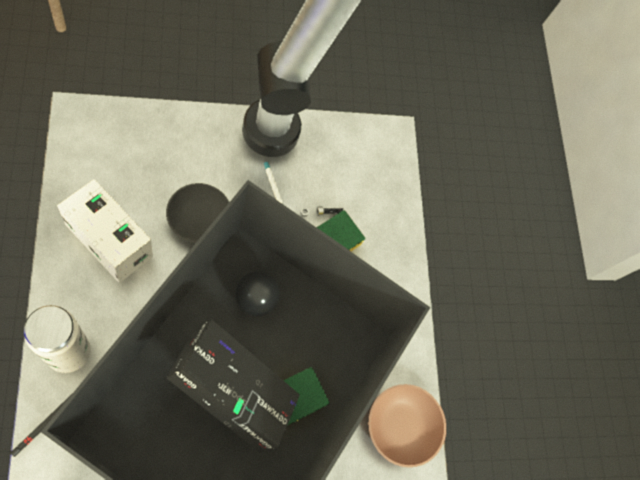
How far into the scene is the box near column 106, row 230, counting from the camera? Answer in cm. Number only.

95.1

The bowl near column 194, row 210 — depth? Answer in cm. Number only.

106.4

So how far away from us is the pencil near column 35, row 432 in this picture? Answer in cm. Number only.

90.9

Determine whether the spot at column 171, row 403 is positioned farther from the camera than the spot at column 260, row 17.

no

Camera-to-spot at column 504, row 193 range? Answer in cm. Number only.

202.0

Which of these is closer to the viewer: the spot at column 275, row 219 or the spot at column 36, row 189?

spot at column 275, row 219

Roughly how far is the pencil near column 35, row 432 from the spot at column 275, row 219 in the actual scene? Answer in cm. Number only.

43.2

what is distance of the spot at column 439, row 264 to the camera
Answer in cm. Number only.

190.0

